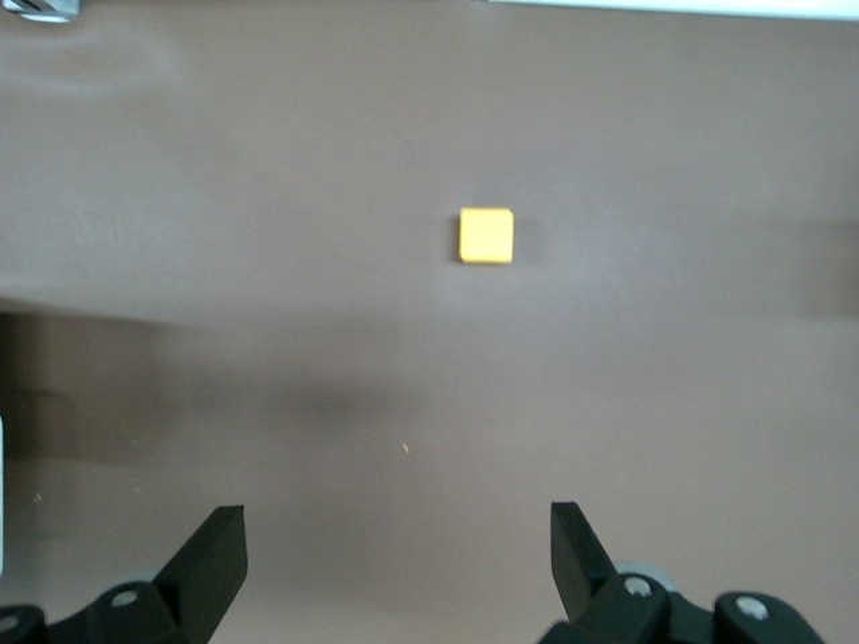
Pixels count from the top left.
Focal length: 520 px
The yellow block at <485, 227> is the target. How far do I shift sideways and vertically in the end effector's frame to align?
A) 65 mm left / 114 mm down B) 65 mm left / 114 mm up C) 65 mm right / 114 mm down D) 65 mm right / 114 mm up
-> D
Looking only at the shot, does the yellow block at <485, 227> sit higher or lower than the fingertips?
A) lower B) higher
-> B
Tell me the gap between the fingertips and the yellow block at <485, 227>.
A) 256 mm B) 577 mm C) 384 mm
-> C
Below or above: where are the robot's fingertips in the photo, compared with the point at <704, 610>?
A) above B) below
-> A
